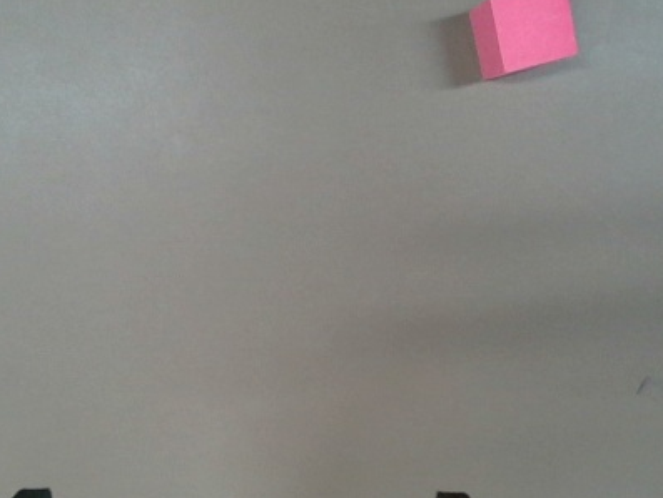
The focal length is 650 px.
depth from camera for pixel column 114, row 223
58.6 centimeters

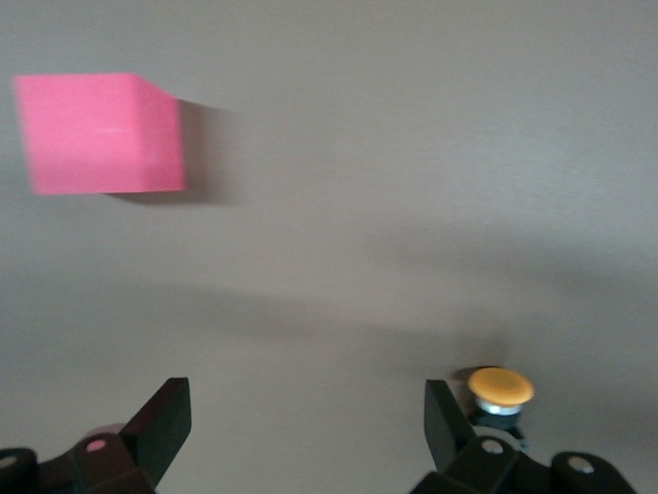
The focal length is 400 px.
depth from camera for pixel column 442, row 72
25.0 centimeters

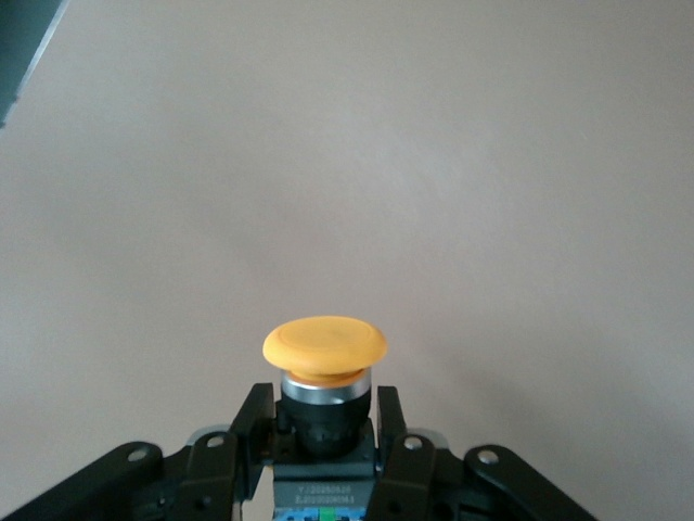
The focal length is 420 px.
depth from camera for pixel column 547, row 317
33.6 centimeters

